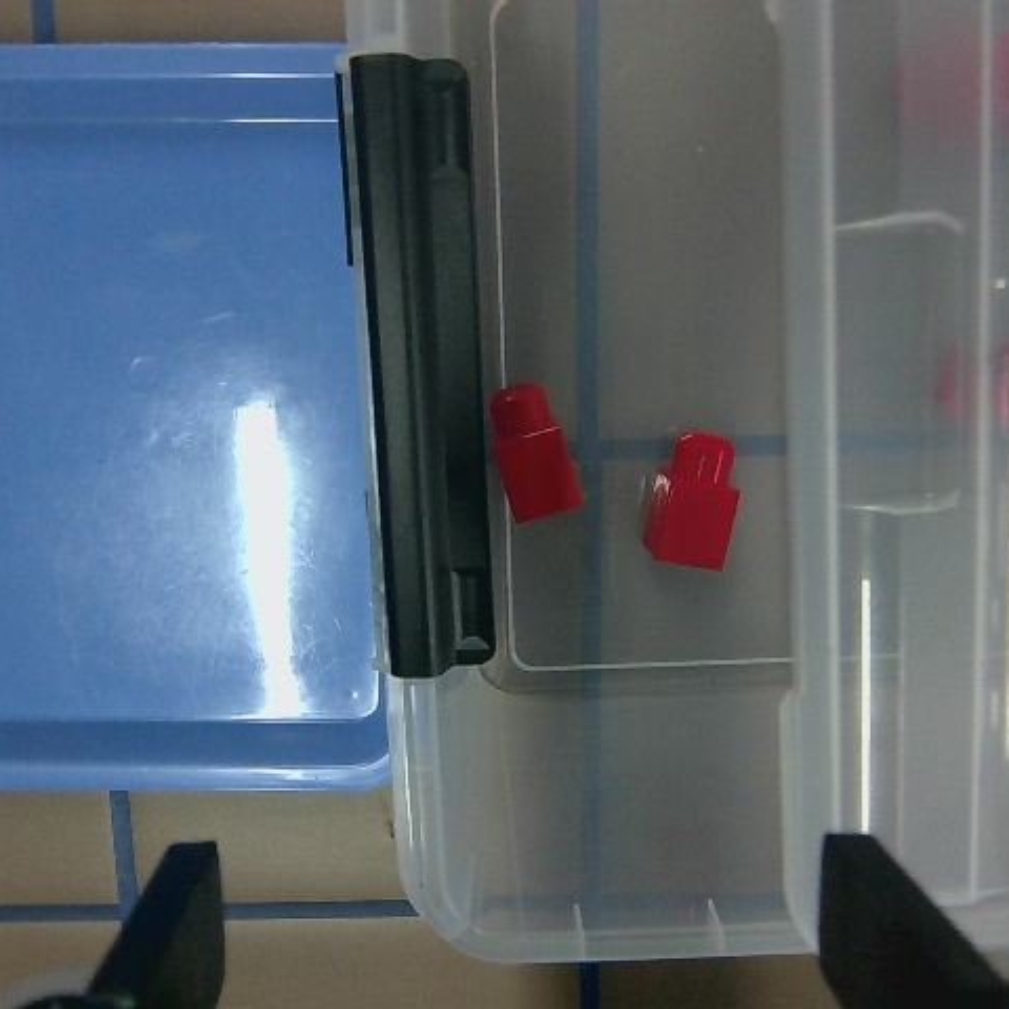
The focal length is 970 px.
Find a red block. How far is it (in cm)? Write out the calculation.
Position in the image: (692, 513)
Edge pixels: (682, 563), (708, 433)
Size in pixels = sqrt((708 - 682)**2 + (563 - 433)**2) = 133 px
Physical size ~ 5.8 cm
Distance from the camera = focal length * physical size / size in pixels = 970 * 5.8 / 133 = 42.3 cm
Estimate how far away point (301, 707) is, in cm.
48.0
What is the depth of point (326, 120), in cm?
42.8
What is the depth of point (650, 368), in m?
0.447
